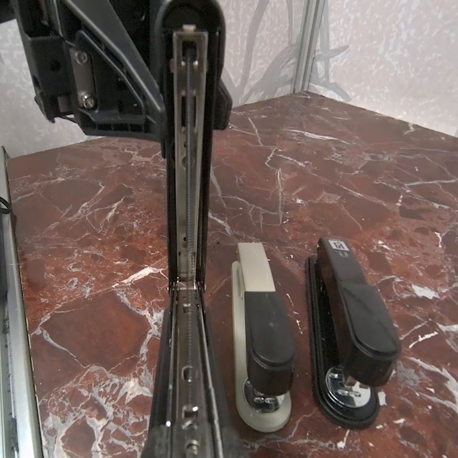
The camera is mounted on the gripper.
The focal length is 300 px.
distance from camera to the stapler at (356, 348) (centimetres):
18
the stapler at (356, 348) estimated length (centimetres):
13
